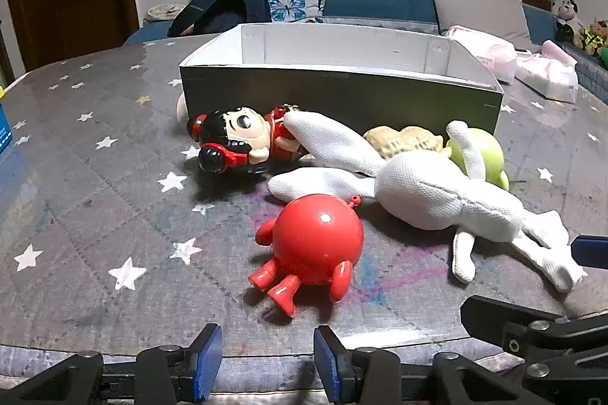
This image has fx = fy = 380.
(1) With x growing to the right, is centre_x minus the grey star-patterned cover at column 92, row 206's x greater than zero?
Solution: yes
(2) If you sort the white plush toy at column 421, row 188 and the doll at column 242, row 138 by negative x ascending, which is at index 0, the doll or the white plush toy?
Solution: the white plush toy
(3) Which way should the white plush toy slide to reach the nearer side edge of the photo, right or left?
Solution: right
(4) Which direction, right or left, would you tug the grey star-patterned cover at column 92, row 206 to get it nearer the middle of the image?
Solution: right
